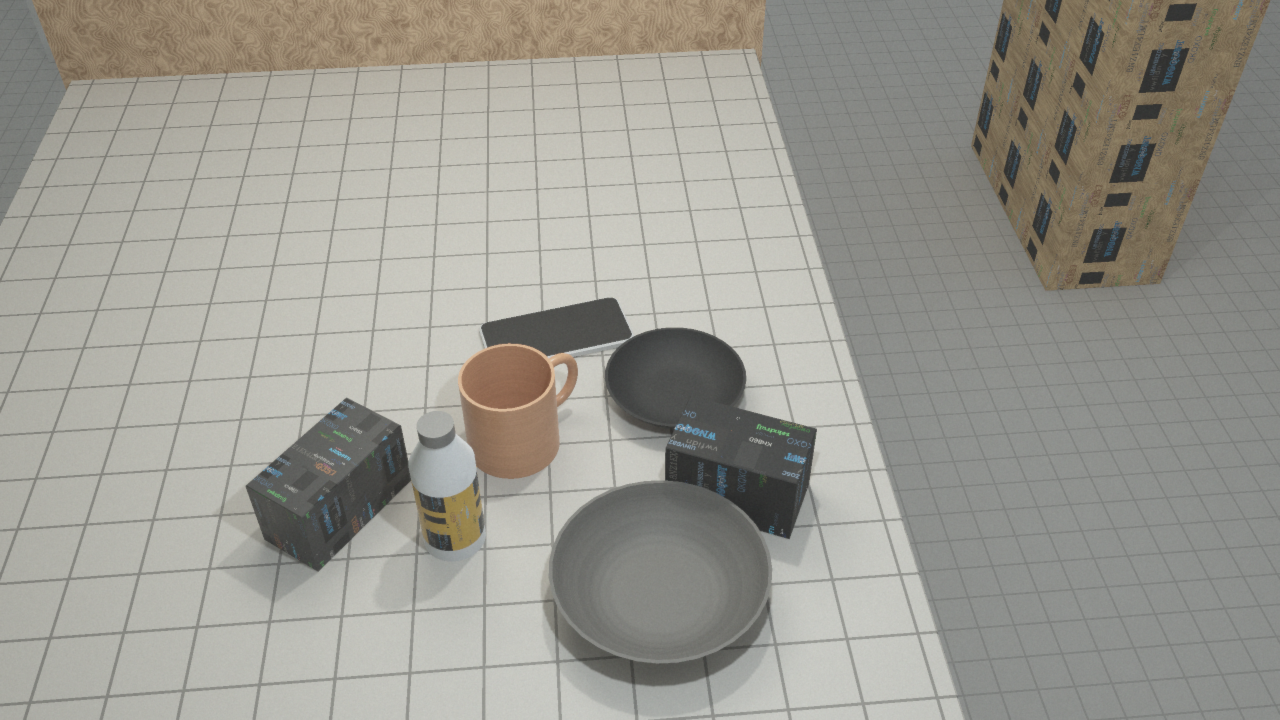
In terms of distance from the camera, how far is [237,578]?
1.031 metres

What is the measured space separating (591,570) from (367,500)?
8.30 inches

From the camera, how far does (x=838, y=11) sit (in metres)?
3.396

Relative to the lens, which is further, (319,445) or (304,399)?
(304,399)

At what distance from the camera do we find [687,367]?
1212 millimetres

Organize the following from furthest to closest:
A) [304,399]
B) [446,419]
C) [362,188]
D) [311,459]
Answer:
[362,188] > [304,399] > [311,459] > [446,419]

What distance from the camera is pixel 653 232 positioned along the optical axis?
1.381 metres

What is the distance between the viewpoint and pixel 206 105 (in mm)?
1582

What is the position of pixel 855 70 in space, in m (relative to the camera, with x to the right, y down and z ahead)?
(0.571, -0.767, 3.161)

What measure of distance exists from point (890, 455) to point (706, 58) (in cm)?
86.4

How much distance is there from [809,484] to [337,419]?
0.433 meters

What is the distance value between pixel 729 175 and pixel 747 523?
57.2 cm

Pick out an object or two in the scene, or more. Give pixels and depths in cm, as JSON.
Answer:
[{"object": "mug", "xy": [517, 429], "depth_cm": 106.7}]

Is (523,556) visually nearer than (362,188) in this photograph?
Yes

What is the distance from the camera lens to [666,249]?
53.46 inches

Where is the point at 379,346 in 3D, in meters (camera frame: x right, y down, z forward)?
(-0.271, -0.014, 1.242)

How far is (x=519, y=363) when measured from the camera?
3.689 ft

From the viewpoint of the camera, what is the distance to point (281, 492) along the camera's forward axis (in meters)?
1.003
